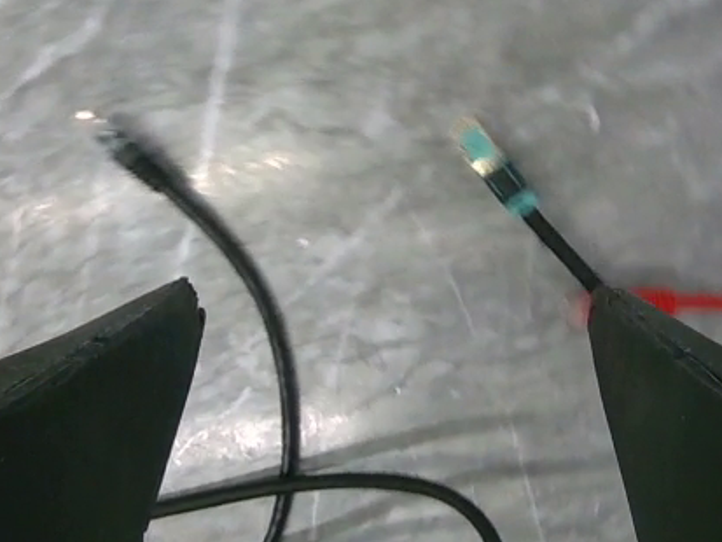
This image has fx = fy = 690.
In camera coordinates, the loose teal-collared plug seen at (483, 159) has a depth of 27.2 centimetres.
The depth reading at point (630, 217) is 27.0 centimetres.
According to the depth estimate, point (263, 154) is 28.8 centimetres from the camera.
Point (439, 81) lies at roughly 27.5 centimetres from the camera.
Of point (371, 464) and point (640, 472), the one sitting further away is point (371, 464).
